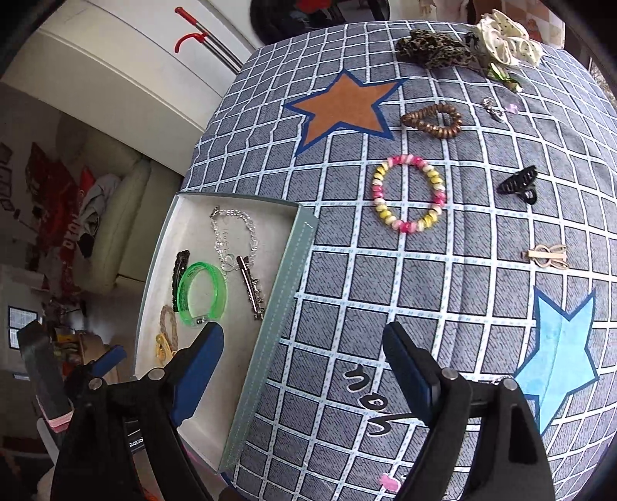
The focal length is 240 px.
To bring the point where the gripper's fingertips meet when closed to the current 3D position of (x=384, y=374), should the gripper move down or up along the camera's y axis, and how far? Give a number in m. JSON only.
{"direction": "down", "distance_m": 0.048}

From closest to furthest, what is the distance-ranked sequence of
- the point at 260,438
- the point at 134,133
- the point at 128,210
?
the point at 260,438, the point at 134,133, the point at 128,210

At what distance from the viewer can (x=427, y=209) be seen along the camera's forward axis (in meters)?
0.169

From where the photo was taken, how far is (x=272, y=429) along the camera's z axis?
188 millimetres

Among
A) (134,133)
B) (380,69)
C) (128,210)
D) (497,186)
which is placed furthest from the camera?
(128,210)

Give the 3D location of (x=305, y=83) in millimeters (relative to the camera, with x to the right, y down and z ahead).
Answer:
(5, -255, 266)

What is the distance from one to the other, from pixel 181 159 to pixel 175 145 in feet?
0.298

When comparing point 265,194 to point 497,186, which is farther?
point 265,194

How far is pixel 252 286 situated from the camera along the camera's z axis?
21.9cm

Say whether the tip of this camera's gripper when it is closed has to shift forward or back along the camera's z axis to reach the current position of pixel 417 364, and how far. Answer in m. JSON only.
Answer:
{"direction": "back", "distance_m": 0.055}

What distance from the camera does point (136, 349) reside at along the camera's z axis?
0.895 feet

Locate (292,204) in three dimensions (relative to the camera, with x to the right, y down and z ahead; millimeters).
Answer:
(-8, -47, 189)

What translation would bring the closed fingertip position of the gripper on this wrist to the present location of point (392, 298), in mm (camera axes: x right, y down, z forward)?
(68, -9, 41)

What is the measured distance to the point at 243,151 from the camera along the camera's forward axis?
0.287 m

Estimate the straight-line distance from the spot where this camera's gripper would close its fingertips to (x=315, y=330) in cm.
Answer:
6.7

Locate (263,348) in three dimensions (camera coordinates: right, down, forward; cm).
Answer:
(-3.2, 6.9, 18.2)

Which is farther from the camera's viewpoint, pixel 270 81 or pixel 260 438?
pixel 270 81

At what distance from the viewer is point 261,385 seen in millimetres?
196

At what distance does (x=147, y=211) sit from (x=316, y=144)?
994mm

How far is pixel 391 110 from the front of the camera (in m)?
0.200

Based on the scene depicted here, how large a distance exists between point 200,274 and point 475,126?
34.0 cm

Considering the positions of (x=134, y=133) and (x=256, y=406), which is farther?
(x=134, y=133)

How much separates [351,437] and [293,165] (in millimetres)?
268

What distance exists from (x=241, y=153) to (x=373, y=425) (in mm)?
338

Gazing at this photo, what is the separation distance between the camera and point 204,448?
7.83 inches

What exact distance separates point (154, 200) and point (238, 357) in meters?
1.056

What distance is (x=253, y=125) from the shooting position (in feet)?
0.945
